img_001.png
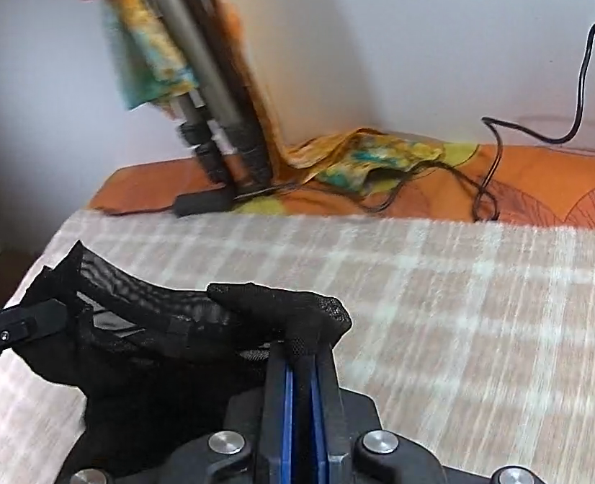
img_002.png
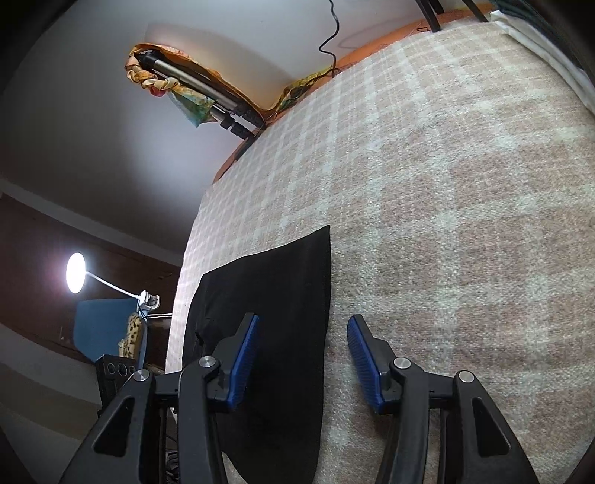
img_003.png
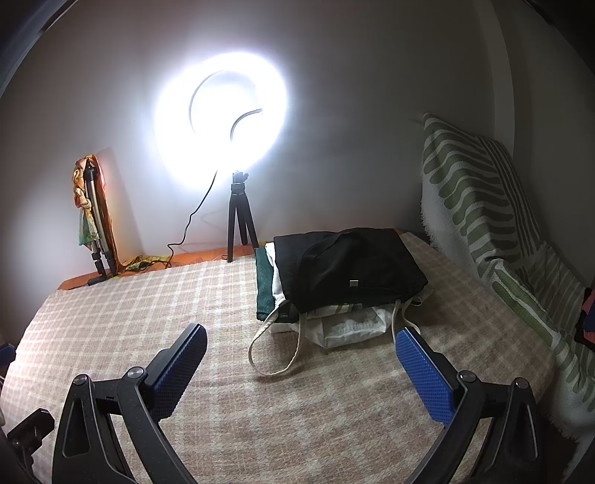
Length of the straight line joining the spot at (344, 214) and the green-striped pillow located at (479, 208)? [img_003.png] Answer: The segment joining the spot at (344, 214) and the green-striped pillow located at (479, 208) has a length of 40.0 centimetres.
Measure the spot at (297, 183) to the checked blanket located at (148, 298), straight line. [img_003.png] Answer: The estimated distance from the checked blanket located at (148, 298) to the spot at (297, 183) is 45.5 centimetres.
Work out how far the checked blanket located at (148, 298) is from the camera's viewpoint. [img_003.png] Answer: The estimated depth of the checked blanket located at (148, 298) from the camera is 40.4 centimetres.
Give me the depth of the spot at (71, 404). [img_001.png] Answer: Looking through the camera, the spot at (71, 404) is about 30.0 centimetres away.
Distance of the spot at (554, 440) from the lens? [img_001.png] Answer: The depth of the spot at (554, 440) is 16.6 centimetres.
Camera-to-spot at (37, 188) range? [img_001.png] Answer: Along the camera's viewing axis, the spot at (37, 188) is 87.3 centimetres out.
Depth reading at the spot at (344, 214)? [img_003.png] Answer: The distance between the camera and the spot at (344, 214) comes out to 65.9 centimetres.
